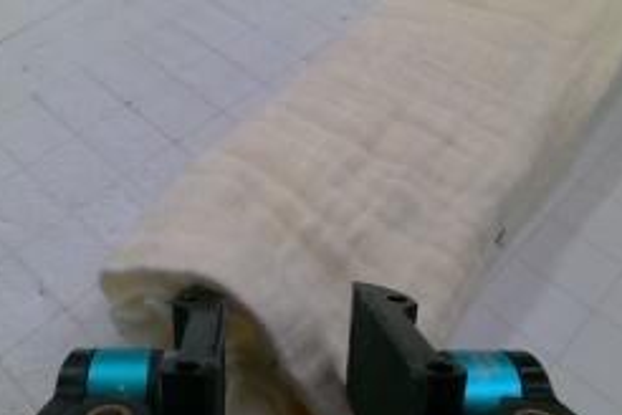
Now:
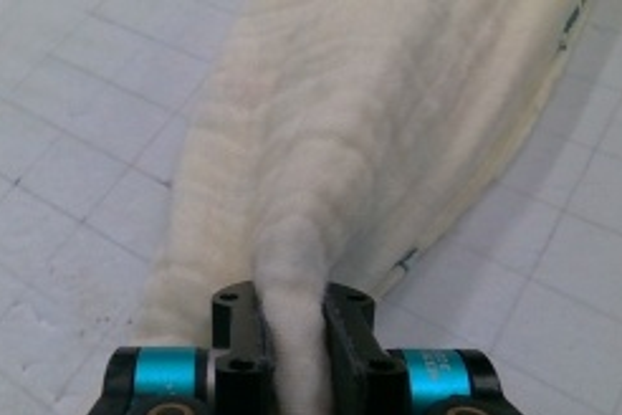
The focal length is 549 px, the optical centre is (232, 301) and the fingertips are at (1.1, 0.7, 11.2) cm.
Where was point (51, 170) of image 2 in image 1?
[158, 101]
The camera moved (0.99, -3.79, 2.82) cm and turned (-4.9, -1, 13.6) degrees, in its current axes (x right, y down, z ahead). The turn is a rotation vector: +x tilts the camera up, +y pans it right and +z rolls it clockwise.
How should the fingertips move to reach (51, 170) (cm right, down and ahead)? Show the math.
Same point in image 1: (158, 101)
Lens distortion: small
With the camera's turn undone = (158, 101) rotated by (4.9, 1, -13.6) degrees = (113, 70)
Disparity in y = 70 - 170 = -100 px
Pixels from centre = 70 - 301 = -231 px
Depth = (focal length * move down - pixels from centre * move ahead) / disparity = (549 * (-3.79) - (-231) * 2.82) / (-100) = (-2080.71 - (-651.42)) / (-100) = -1429.29 / (-100) = 14.3 cm
Right of the camera = (x - centre x) * depth / focal length = (51 - 232) * 14.3 / 549 = -4.7 cm
Down from the camera = (y - centre y) * depth / focal length = (170 - 301) * 14.3 / 549 = -3.4 cm
Offset = (right, down, depth) - fingertips = (-4.7, -3.4, 14.3) - (1.1, 0.7, 11.2) = (-5.8, -4.1, 3.1) cm
Between the fingers? no
